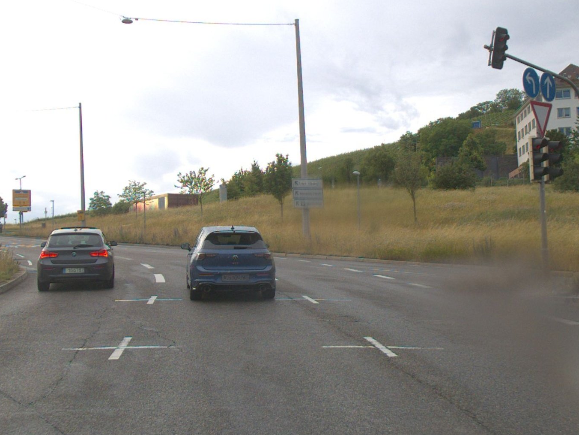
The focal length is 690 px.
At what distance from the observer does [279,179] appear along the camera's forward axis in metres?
55.2

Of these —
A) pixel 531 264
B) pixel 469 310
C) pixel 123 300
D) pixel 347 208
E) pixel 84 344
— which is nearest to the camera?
pixel 84 344

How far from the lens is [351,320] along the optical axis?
36.2 ft

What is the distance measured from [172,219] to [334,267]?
46.1m

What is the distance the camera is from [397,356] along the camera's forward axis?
807 centimetres

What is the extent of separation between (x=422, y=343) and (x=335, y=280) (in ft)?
32.7

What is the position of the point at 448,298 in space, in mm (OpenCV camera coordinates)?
(3321, 1610, 14450)

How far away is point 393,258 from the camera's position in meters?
28.4

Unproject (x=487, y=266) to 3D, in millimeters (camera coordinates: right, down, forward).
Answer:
(6916, 1632, 24180)

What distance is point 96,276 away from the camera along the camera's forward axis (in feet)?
51.3

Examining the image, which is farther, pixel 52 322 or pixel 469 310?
pixel 469 310

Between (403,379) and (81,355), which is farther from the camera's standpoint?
(81,355)

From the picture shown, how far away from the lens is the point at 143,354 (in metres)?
8.42

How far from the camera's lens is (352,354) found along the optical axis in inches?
323

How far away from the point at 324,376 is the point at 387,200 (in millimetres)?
56043

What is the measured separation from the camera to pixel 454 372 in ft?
23.5

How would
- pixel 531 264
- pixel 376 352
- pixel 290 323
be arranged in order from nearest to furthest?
pixel 376 352 → pixel 290 323 → pixel 531 264

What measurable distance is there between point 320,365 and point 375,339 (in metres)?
1.83

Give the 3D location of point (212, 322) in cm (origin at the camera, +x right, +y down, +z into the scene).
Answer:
(-124, 160, 1105)

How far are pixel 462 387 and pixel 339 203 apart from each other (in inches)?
2336

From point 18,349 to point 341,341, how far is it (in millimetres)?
4190

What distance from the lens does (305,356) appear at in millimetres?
8254

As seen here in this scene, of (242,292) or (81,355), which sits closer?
(81,355)
